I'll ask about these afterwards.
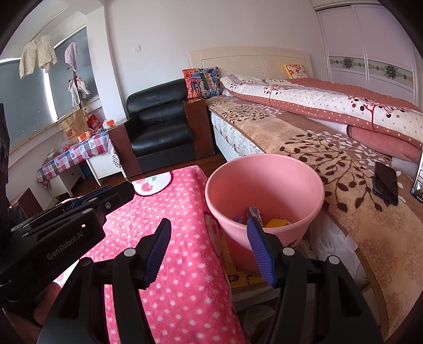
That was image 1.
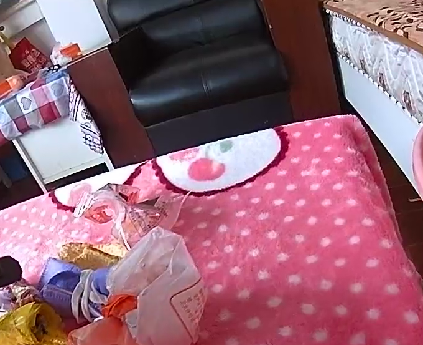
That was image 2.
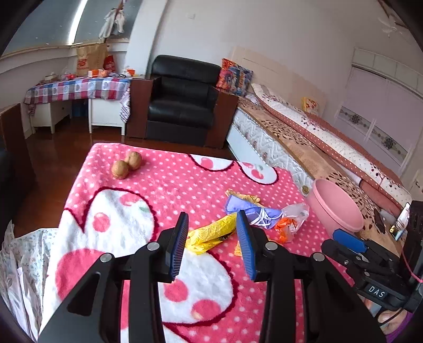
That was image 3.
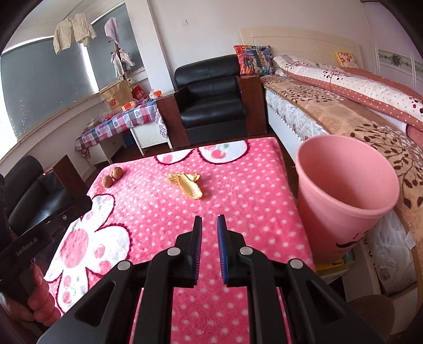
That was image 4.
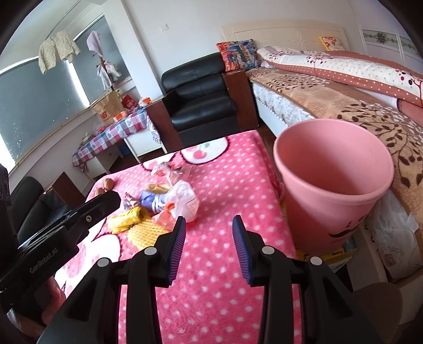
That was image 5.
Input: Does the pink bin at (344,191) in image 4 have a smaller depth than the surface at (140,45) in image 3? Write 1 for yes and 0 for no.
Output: 1
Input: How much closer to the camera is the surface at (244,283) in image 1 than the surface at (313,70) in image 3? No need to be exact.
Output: 142 cm
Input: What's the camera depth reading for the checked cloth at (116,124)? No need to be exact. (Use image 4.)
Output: 142 cm
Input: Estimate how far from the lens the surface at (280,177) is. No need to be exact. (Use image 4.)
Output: 26 cm
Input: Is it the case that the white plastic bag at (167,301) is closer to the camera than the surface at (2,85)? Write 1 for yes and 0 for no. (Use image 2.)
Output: 1
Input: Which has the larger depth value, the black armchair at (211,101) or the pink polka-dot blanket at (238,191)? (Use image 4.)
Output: the black armchair
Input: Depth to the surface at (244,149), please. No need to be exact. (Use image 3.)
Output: 121 cm
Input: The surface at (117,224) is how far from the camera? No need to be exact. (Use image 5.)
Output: 26 cm
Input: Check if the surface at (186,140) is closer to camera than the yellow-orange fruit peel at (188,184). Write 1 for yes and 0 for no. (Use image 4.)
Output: 0
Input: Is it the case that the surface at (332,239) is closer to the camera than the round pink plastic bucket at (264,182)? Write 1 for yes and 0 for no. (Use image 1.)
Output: 1
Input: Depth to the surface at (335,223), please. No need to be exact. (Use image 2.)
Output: 23 cm
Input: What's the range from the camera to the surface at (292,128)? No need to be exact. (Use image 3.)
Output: 104 cm
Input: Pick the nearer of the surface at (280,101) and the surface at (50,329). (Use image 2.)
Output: the surface at (50,329)
